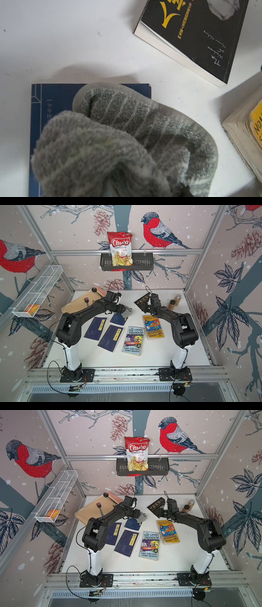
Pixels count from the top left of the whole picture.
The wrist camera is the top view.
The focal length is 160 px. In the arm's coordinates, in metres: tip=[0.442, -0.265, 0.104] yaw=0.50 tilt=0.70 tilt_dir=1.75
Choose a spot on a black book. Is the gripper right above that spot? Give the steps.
Black book: at (201, 17)
Spot straight below the gripper: (98, 163)
Offset right in the picture: about 0.138 m
Offset up in the picture: about 0.181 m
Picture right, in the arm's axes = (cos(yaw), sin(yaw)) = (cos(0.50), sin(0.50)) = (0.878, 0.479)
Picture up, in the arm's axes = (-sin(yaw), cos(yaw)) = (-0.479, 0.878)
Move = offset right * picture right + offset up * picture up = 0.138 * (0.878, 0.479) + 0.181 * (-0.479, 0.878) = (0.034, 0.225) m
Goal = tip + move = (0.442, -0.265) + (0.034, 0.225) = (0.476, -0.040) m
Length of the move = sqrt(0.034^2 + 0.225^2) = 0.228 m
Lined up (within 0.02 m)? 0.228 >= 0.02, so no
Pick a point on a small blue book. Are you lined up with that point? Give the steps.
Small blue book: at (54, 98)
Spot straight below the gripper: (98, 163)
Offset right in the picture: about -0.050 m
Offset up in the picture: about 0.066 m
Picture right, in the arm's axes = (cos(yaw), sin(yaw)) = (cos(0.50), sin(0.50)) = (0.878, 0.479)
Picture up, in the arm's axes = (-sin(yaw), cos(yaw)) = (-0.479, 0.878)
Move = offset right * picture right + offset up * picture up = -0.050 * (0.878, 0.479) + 0.066 * (-0.479, 0.878) = (-0.076, 0.034) m
Goal = tip + move = (0.442, -0.265) + (-0.076, 0.034) = (0.366, -0.231) m
Length of the move = sqrt((-0.076)^2 + 0.034^2) = 0.083 m
Lined up (within 0.02 m)? 0.083 >= 0.02, so no
